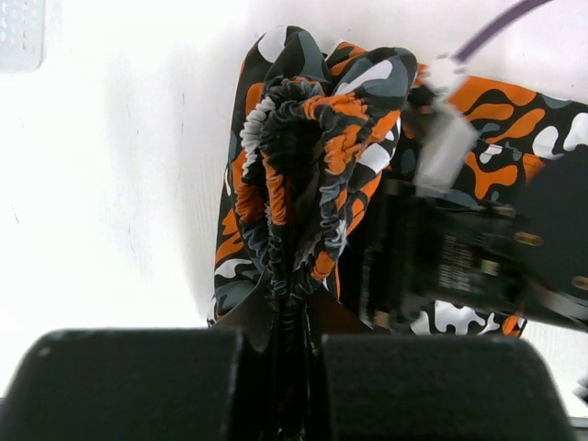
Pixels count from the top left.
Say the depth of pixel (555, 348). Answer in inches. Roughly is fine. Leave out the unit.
14

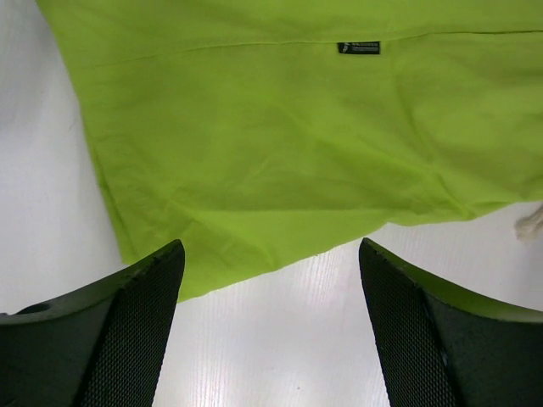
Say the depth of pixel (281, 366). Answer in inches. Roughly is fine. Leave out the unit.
14

